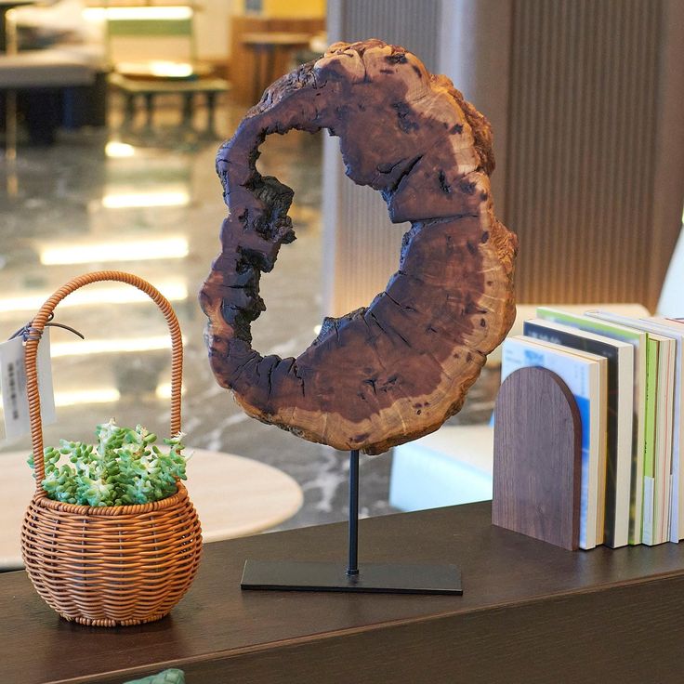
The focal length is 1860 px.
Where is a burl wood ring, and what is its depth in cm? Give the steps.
Location: (431, 280)
Endpoints: (353, 447), (387, 46)
Size in pixels = sqrt((387 - 353)^2 + (447 - 46)^2) = 402 px
True size: about 38.5 cm
Distance = focal length * true size / size in pixels = 1860 * 38.5 / 402 = 178.1 cm
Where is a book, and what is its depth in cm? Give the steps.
Location: (636, 390)
Endpoints: (598, 320), (639, 543)
Size in pixels = sqrt((639 - 598)^2 + (543 - 320)^2) = 227 px
True size: about 23.6 cm
Distance = focal length * true size / size in pixels = 1860 * 23.6 / 227 = 193.4 cm
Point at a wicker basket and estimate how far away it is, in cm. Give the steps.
Location: (108, 536)
Endpoints: (91, 274), (113, 625)
Size in pixels = sqrt((113 - 91)^2 + (625 - 274)^2) = 352 px
True size: about 32.3 cm
Distance = focal length * true size / size in pixels = 1860 * 32.3 / 352 = 170.7 cm
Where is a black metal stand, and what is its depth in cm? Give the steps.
Location: (353, 572)
Endpoints: (245, 564), (459, 572)
Size in pixels = sqrt((459 - 245)^2 + (572 - 564)^2) = 214 px
True size: about 21.2 cm
Distance = focal length * true size / size in pixels = 1860 * 21.2 / 214 = 184.3 cm
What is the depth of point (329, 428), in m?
1.81
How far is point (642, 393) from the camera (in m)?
1.91
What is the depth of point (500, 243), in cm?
177.0
